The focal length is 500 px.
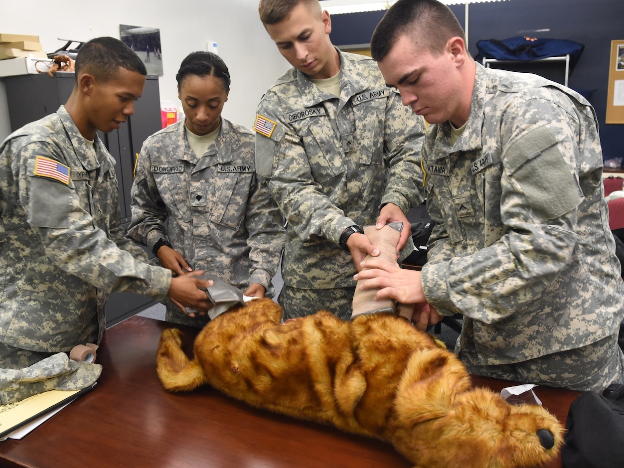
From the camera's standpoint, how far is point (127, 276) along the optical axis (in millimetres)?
1525

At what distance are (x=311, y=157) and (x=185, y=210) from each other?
1.91 ft

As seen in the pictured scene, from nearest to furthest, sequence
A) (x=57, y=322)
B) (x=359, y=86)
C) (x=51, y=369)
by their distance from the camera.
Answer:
(x=51, y=369), (x=57, y=322), (x=359, y=86)

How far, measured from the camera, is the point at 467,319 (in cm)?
149

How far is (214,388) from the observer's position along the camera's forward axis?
1373 mm

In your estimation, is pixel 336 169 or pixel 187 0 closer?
pixel 336 169

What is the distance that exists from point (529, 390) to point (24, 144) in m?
1.57

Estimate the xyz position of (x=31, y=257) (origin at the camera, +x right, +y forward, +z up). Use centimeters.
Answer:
(-88, 158, -8)

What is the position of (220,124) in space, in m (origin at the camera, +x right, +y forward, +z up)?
(-0.39, 2.12, 0.46)

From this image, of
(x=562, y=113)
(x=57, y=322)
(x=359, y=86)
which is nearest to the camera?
(x=562, y=113)

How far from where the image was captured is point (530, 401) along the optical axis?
1230 millimetres

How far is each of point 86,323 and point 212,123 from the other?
0.92 metres

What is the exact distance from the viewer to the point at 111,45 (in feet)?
5.46

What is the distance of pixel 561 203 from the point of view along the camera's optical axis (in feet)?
3.48

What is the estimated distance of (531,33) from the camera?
22.7 ft

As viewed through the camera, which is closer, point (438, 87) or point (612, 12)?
point (438, 87)

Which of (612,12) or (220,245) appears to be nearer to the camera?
(220,245)

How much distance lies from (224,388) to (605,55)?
23.8ft

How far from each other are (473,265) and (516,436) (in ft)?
1.28

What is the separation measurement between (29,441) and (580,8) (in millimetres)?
7699

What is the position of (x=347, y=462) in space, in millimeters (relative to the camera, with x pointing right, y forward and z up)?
(76, 1064, -489)

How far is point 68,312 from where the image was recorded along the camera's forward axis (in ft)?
5.35

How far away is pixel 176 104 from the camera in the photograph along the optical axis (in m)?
5.32
